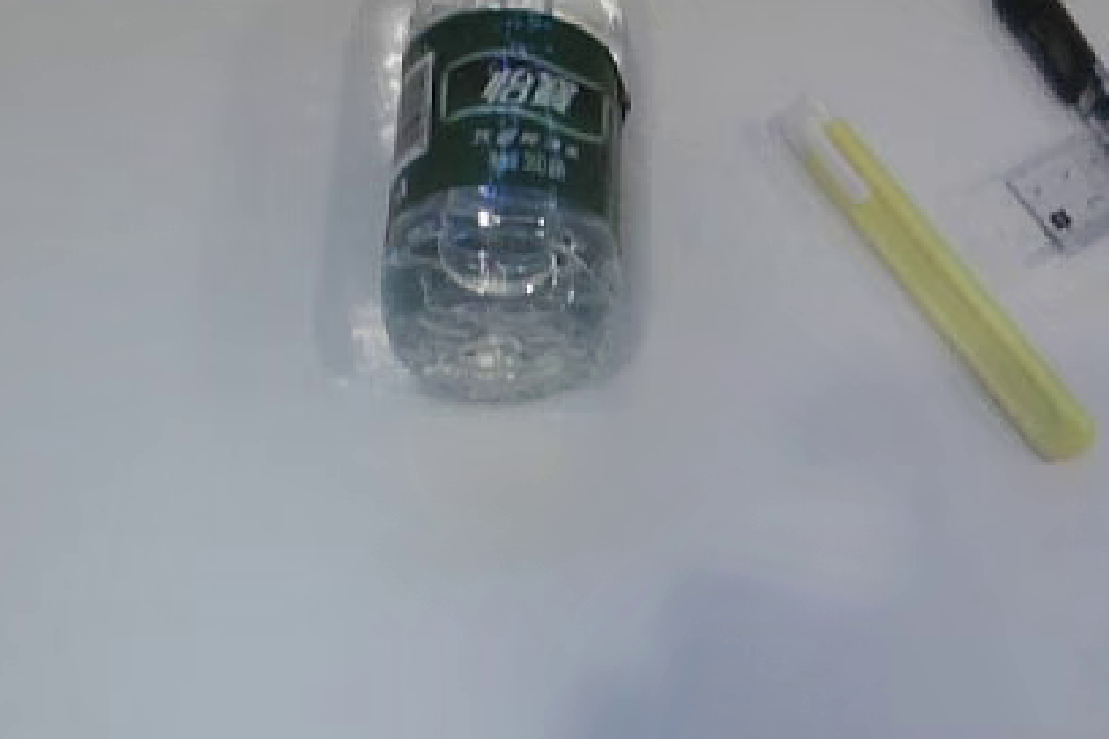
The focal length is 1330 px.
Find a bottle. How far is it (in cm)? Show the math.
Position in the image: (504, 202)
Edges: (395, 168), (618, 174)
Apparent span = √((618 - 395)² + (174 - 168)²) = 223 px
Physical span ≈ 5.6 cm
Distance = focal length · physical span / apparent span = 1330 · 5.6 / 223 = 33.4 cm
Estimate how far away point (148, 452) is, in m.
0.356
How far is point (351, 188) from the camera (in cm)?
38.6
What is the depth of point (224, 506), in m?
0.351
